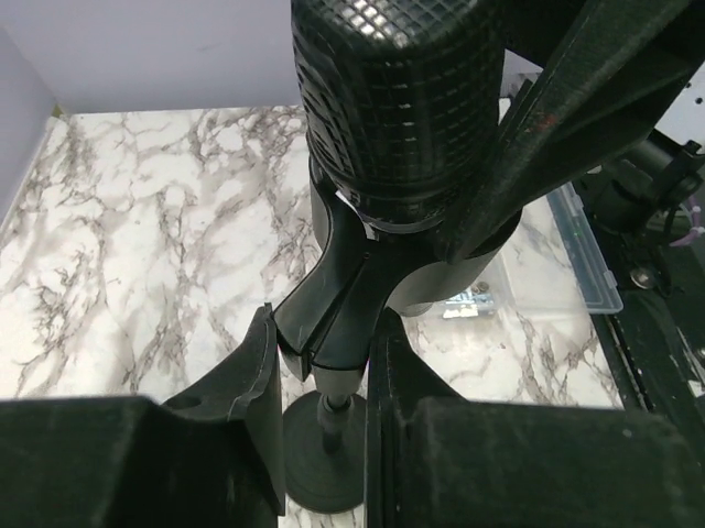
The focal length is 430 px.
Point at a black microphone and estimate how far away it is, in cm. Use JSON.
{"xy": [400, 76], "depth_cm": 7.3}
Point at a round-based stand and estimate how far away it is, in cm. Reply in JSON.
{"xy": [324, 477], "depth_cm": 37.6}
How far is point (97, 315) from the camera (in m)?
0.481
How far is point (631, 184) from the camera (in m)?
0.457
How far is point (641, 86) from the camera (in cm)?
10.9
